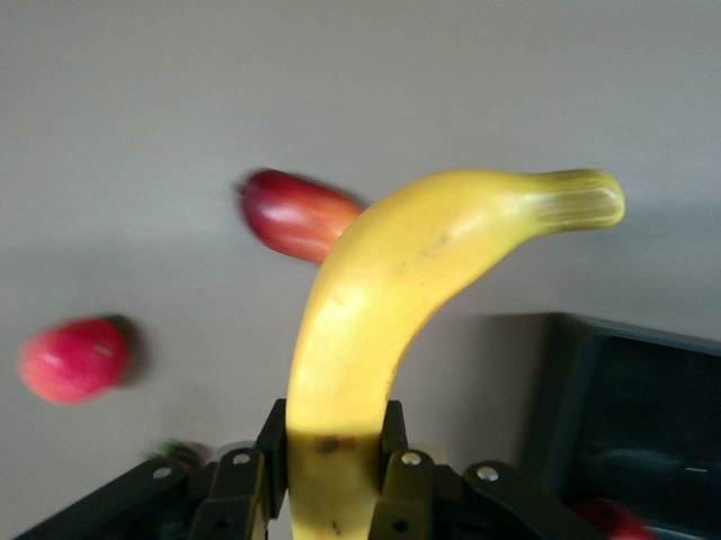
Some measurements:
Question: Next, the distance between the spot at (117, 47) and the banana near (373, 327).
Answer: 41.3 centimeters.

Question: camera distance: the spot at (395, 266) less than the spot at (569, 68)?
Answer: Yes.

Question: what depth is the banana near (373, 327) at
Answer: 12.5 centimeters.

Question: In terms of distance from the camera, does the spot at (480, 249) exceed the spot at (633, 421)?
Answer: No.

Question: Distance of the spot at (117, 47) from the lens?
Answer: 39.1 centimeters.

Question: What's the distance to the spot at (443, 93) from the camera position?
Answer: 36.6 centimeters.

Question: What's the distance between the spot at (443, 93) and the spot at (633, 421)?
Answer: 33.0 centimeters.

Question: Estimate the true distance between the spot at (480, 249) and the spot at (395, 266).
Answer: 2.5 centimeters.

